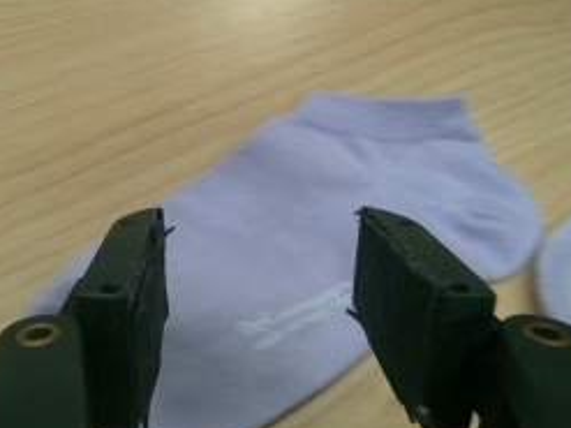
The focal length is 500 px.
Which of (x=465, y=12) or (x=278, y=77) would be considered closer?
(x=278, y=77)

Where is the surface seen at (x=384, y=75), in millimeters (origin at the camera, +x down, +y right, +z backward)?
(-58, 41, -220)

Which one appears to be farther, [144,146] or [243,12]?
[243,12]

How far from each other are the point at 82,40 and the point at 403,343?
191 millimetres

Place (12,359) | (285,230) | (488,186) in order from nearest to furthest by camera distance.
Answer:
(12,359) < (285,230) < (488,186)

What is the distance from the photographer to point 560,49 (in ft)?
0.790

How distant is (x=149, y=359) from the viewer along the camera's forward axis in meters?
0.076

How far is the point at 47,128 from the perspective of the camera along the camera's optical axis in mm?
185

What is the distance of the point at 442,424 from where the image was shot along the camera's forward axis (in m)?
0.079

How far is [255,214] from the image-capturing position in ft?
0.574

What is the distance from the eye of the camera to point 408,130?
0.201 m

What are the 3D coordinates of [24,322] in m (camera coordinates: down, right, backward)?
(0.015, -0.036, -0.065)

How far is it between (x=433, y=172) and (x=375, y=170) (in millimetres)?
22

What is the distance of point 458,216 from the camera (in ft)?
0.619

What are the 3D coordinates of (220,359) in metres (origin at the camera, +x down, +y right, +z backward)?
(0.042, -0.019, -0.142)

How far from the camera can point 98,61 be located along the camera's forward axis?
0.672 feet

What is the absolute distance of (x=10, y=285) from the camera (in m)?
0.153

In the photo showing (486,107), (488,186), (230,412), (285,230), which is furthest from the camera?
(486,107)

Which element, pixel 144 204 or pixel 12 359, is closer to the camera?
pixel 12 359

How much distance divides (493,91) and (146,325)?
0.194m

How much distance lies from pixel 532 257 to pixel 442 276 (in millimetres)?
123

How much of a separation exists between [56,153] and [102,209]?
31 millimetres
